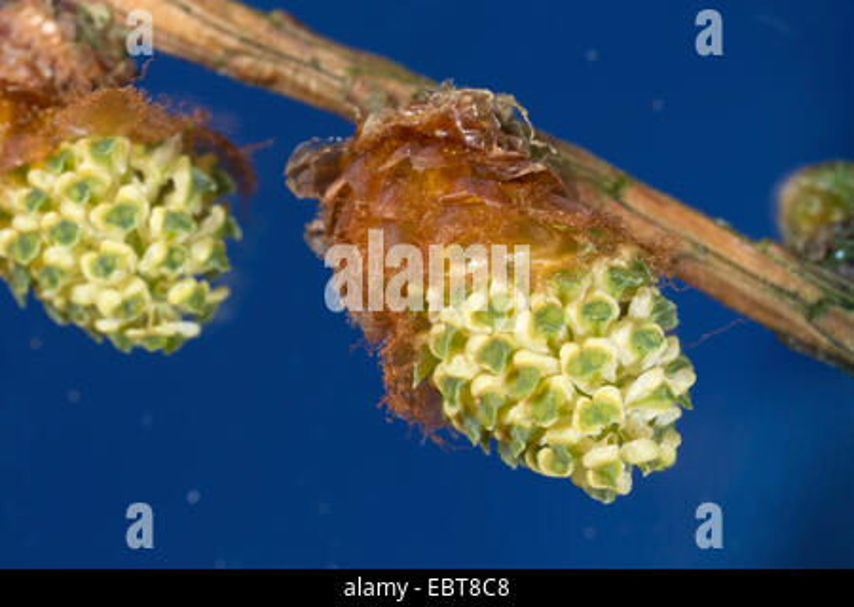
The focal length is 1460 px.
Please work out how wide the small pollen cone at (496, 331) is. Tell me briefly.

0.6 centimeters wide.

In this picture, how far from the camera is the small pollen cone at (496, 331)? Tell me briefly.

About 3.2 centimeters from the camera.

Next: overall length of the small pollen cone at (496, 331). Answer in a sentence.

I'd guess 1.0 centimeters.

